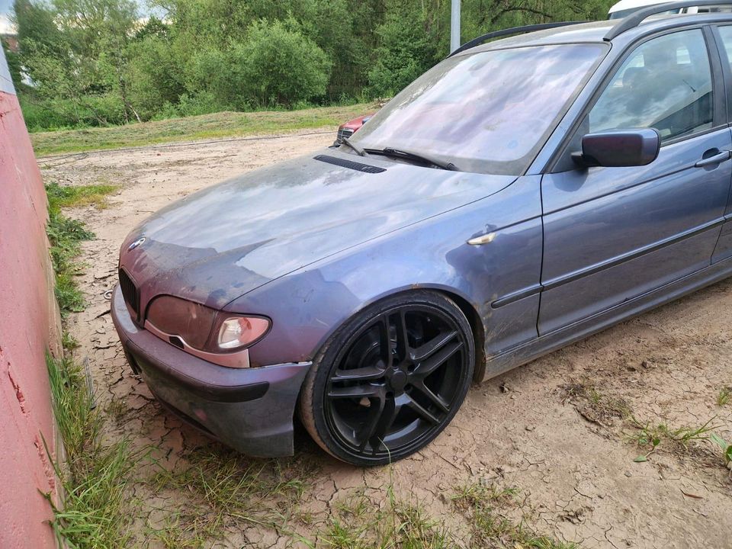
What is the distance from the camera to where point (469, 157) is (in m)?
2.29

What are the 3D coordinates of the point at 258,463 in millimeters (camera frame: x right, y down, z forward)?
(-429, 759, 2062)

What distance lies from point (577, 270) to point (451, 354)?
2.30ft

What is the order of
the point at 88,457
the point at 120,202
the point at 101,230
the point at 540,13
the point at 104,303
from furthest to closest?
the point at 540,13
the point at 120,202
the point at 101,230
the point at 104,303
the point at 88,457

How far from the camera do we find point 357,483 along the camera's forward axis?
198cm

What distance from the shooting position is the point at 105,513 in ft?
5.93

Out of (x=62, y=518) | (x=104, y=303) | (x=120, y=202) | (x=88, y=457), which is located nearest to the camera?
(x=62, y=518)

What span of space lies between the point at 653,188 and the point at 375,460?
1744 millimetres

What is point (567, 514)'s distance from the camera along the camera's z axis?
180 cm

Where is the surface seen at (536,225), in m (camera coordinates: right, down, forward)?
(0.69, -0.20, 2.08)

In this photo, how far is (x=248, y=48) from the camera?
26875mm

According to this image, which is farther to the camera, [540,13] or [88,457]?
[540,13]

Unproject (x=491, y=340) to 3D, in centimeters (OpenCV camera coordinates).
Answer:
(52, 27, 214)

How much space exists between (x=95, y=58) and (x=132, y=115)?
13.7 ft

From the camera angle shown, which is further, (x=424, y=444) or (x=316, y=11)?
(x=316, y=11)

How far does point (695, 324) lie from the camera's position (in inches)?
116

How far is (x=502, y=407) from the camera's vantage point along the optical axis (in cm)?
238

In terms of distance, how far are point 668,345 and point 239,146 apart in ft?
30.8

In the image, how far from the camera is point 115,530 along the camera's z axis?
1.76 meters

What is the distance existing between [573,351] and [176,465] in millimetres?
2030

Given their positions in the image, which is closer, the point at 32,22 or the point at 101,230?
the point at 101,230

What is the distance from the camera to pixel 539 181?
2121 mm

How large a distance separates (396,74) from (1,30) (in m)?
26.9
